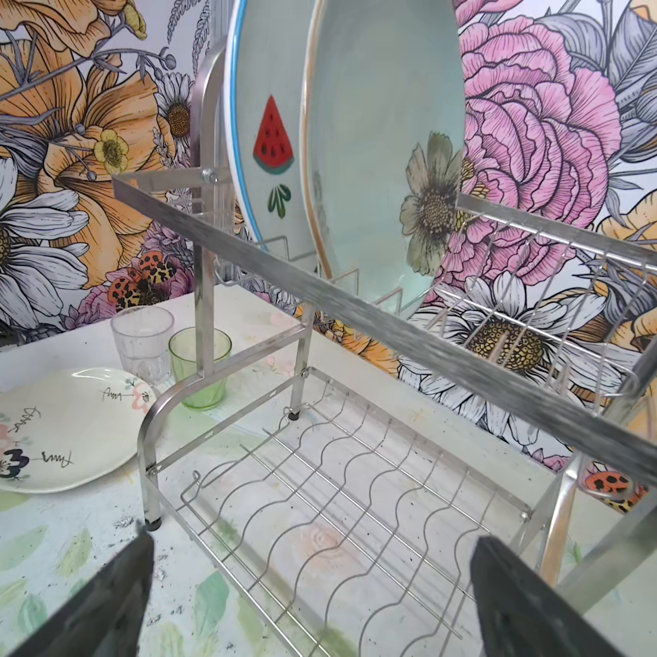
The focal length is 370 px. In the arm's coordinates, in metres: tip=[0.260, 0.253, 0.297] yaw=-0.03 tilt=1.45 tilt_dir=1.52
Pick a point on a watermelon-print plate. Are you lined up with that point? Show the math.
Watermelon-print plate: at (268, 143)
Going straight down, the gripper lands: below the picture
Gap right in the picture ≈ -0.032 m
Gap up in the picture ≈ 0.174 m
Picture right, in the arm's axes = (cos(yaw), sin(yaw)) = (cos(-0.03), sin(-0.03)) = (1.000, -0.030)
Picture up, in the arm's axes = (-sin(yaw), cos(yaw)) = (0.030, 1.000)
Move = gap right · picture right + gap up · picture up = -0.032 · (1.000, -0.030) + 0.174 · (0.030, 1.000) = (-0.027, 0.175) m
Target = tip + move = (0.260, 0.253) + (-0.027, 0.175) = (0.233, 0.428) m
Distance to move = √((-0.027)² + 0.175²) = 0.177 m
Lined up (within 0.02 m)? 0.177 ≥ 0.02, so no
